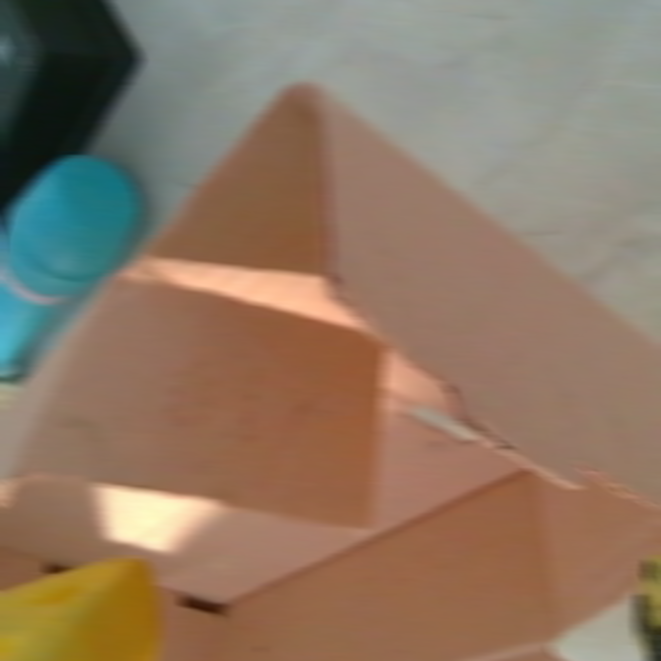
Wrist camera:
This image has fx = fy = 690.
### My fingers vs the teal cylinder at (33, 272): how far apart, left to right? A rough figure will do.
Left 6 inches.

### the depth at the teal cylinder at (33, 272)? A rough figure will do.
Roughly 11 inches.

